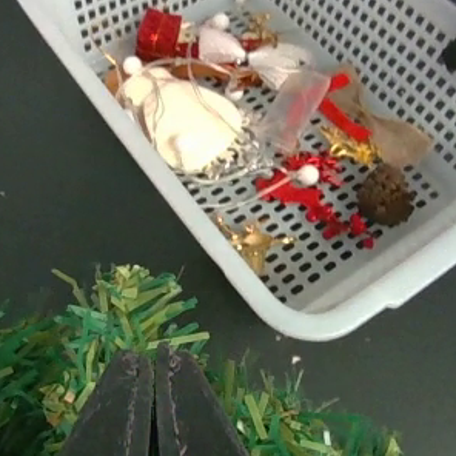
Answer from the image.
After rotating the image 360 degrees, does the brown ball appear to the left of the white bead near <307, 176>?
No.
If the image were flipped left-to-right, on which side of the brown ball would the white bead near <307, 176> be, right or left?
Right.
